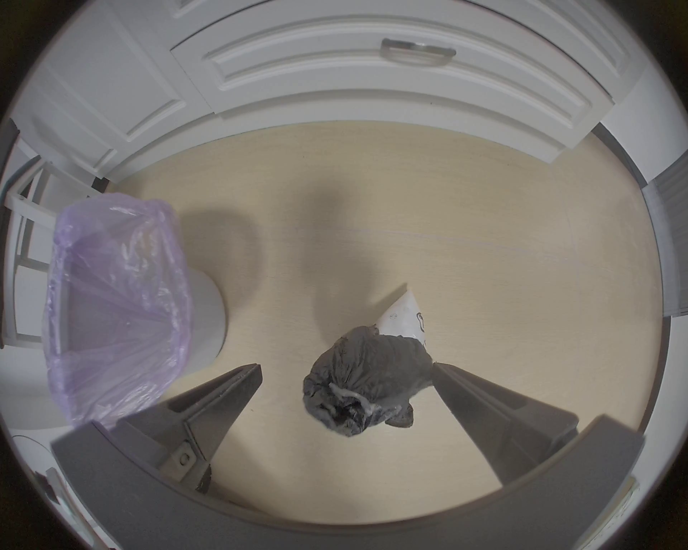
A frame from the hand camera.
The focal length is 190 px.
**Question:** The point at <249, 201> — depth?
**Answer:** It's about 30.9cm away.

**Question:** does the point at <493, 331> exceed 60cm in distance from the camera
**Answer:** No

**Question:** For the point at <302, 194> and the point at <282, 356>, whose distance to the camera is larger?
**Answer:** The point at <302, 194>.

**Question:** I'd like the distance from the camera to the point at <304, 237>.
**Answer:** The camera is 28.4cm from the point at <304, 237>.

**Question:** Camera-wise, the point at <210, 330> or the point at <438, 132>, which is closer?
**Answer:** Should be the point at <210, 330>.

**Question:** Estimate how far the point at <210, 330> lies from the point at <282, 356> in the physical scene.
**Answer:** The distance is about 11.2cm.

**Question:** Judging from the image, how far is the point at <438, 132> from the point at <302, 194>?
**Answer:** Looks like 30.8cm.

